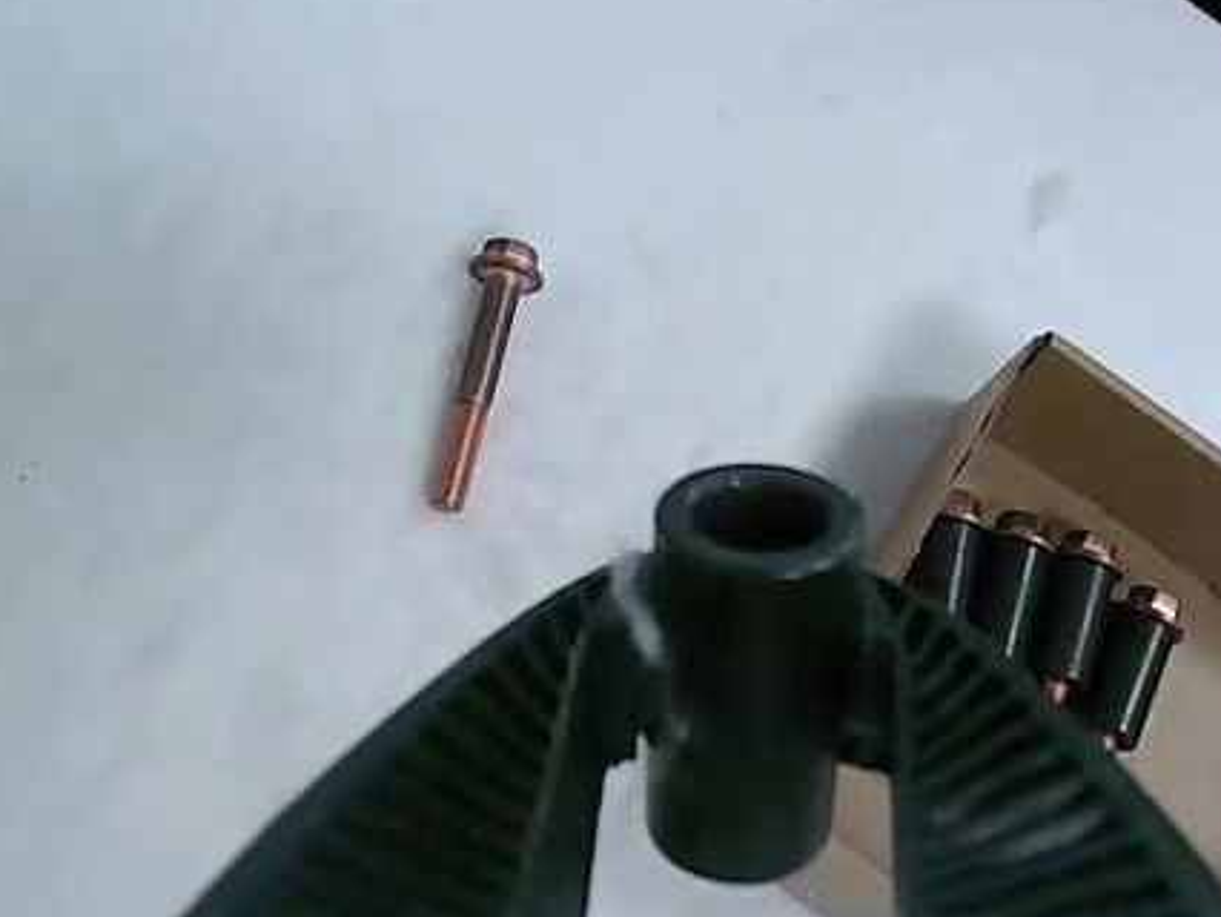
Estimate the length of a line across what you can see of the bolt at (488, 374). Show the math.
True size ≈ 7.5 cm
Opposite edges: (464, 506), (513, 241)
Size in pixels = √((513 − 464)² + (506 − 241)²) = 269 px
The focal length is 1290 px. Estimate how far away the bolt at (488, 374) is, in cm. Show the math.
Distance from the camera = focal length × true size ÷ size in pixels = 1290 × 7.5 ÷ 269 = 36.0 cm
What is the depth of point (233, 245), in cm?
34.2
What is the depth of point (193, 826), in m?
0.29
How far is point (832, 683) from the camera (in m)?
0.12
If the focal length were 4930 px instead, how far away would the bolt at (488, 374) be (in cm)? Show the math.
Distance from the camera = focal length × true size ÷ size in pixels = 4930 × 7.5 ÷ 269 = 137.5 cm
